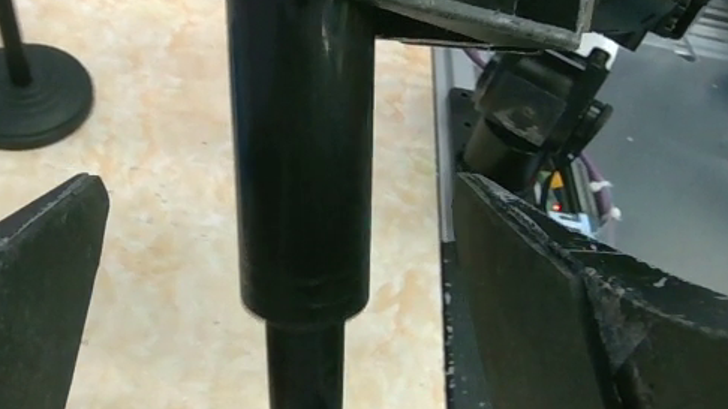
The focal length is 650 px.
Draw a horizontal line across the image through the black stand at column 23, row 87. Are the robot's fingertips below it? Yes.
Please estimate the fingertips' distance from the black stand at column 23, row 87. About 0.433 m from the black stand at column 23, row 87.
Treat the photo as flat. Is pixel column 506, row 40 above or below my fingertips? Pixel column 506, row 40 appears above the fingertips in the photo.
